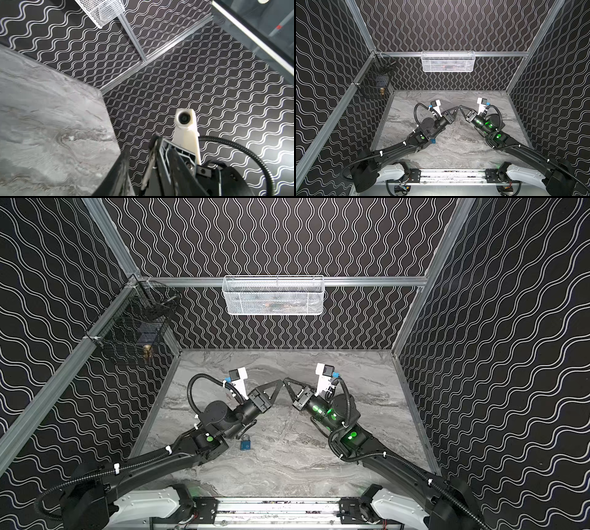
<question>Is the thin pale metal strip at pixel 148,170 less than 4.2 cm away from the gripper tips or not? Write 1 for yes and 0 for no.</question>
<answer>1</answer>
